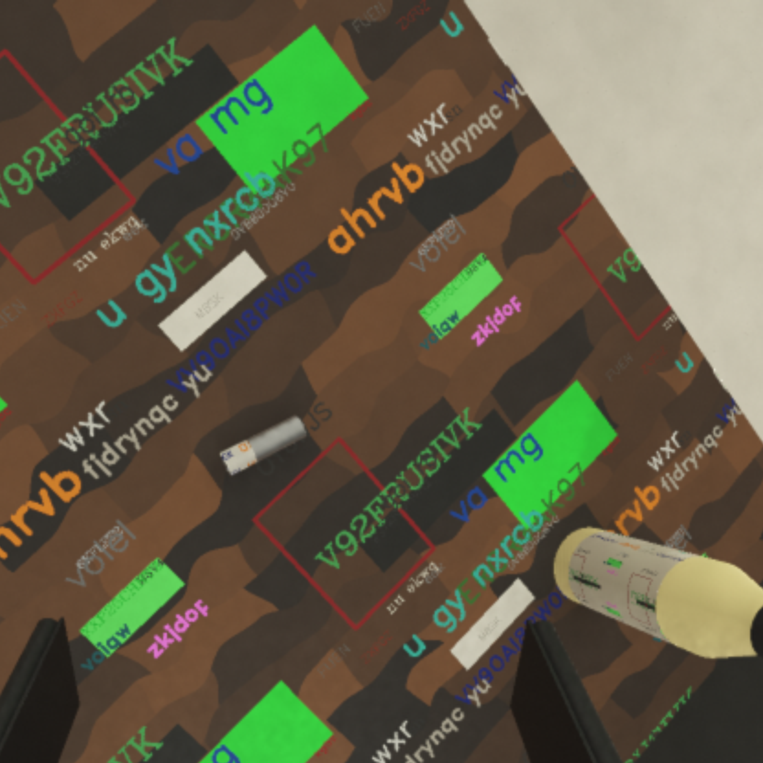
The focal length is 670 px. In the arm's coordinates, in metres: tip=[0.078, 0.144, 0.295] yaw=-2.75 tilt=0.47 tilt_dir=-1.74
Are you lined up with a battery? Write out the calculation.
Battery: at (263, 444)
Going straight down, the gripper lands at: (175, 485)
Gap right in the image ≈ 0.048 m
Gap up in the image ≈ 0.024 m
Image right, in the arm's axes = (cos(yaw), sin(yaw)) = (cos(-2.75), sin(-2.75)) = (-0.924, -0.382)
Image up, in the arm's axes = (-sin(yaw), cos(yaw)) = (0.382, -0.924)
Move = gap right * image right + gap up * image up = 0.048 * (-0.924, -0.382) + 0.024 * (0.382, -0.924) = (-0.035, -0.041) m
New position = tip + move = (0.078, 0.144) + (-0.035, -0.041) = (0.043, 0.103) m
Distance to move = sqrt((-0.035)^2 + (-0.041)^2) = 0.054 m
Lined up (within 0.02 m)? 0.054 >= 0.02, so no
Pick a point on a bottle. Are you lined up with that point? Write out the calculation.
Bottle: at (685, 598)
Going straight down, the gripper lands at: (175, 485)
Gap right in the image ≈ 0.254 m
Gap up in the image ≈ -0.054 m
Image right, in the arm's axes = (cos(yaw), sin(yaw)) = (cos(-2.75), sin(-2.75)) = (-0.924, -0.382)
Image up, in the arm's axes = (-sin(yaw), cos(yaw)) = (0.382, -0.924)
Move = gap right * image right + gap up * image up = 0.254 * (-0.924, -0.382) + (-0.054) * (0.382, -0.924) = (-0.255, -0.047) m
New position = tip + move = (0.078, 0.144) + (-0.255, -0.047) = (-0.177, 0.097) m
Distance to move = sqrt((-0.255)^2 + (-0.047)^2) = 0.259 m
Lined up (within 0.02 m)? 0.259 >= 0.02, so no
